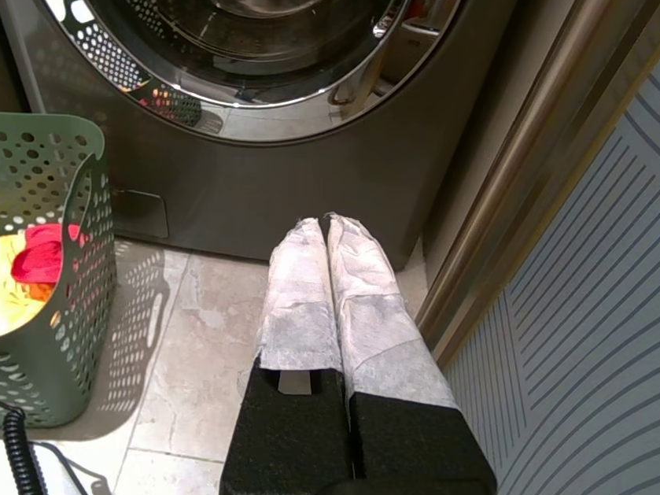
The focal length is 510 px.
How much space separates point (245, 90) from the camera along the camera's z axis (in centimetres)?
68.9

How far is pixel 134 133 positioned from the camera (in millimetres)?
754

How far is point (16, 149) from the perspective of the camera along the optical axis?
0.728 metres

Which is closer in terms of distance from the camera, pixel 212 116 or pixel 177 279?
pixel 212 116

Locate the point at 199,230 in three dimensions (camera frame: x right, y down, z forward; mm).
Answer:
(-236, -32, 895)

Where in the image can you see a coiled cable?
(22, 458)

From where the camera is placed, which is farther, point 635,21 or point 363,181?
point 363,181

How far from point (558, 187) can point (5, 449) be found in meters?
0.526

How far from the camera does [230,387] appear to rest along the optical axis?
79.6 cm

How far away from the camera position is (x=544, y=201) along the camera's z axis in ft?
1.026

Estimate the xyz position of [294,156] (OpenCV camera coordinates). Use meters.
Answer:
(-0.056, -0.136, 0.765)

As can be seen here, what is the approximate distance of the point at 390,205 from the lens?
832 mm

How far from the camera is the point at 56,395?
0.625 m

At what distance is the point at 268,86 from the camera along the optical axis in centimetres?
68.7

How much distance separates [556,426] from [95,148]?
0.659m

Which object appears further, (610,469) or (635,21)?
(610,469)

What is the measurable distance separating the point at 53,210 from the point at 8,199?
0.228 feet

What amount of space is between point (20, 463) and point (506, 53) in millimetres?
763
